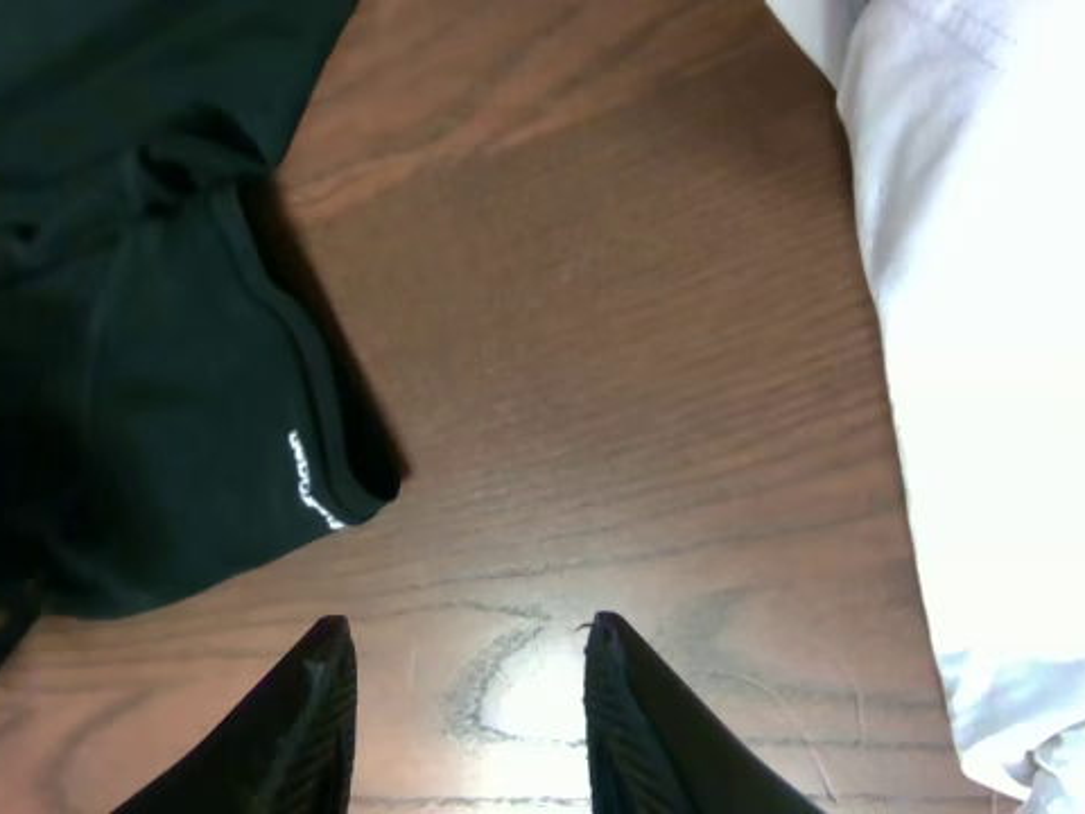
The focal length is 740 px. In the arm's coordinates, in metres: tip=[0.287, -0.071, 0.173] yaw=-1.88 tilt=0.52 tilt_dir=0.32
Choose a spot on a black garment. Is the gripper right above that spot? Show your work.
Black garment: pixel (50, 403)
Going straight down, the gripper lands at: (630, 492)
Error right in the image: about -0.273 m
Error up in the image: about 0.030 m
Image right, in the arm's axes = (cos(yaw), sin(yaw)) = (cos(-1.88), sin(-1.88)) = (-0.304, -0.953)
Image up, in the arm's axes = (-sin(yaw), cos(yaw)) = (0.953, -0.304)
Move = error right * image right + error up * image up = -0.273 * (-0.304, -0.953) + 0.030 * (0.953, -0.304) = (0.112, 0.251) m
Target = tip + move = (0.287, -0.071) + (0.112, 0.251) = (0.399, 0.180) m
Distance to move = sqrt(0.112^2 + 0.251^2) = 0.275 m
Lined up (within 0.02 m)? 0.275 >= 0.02, so no
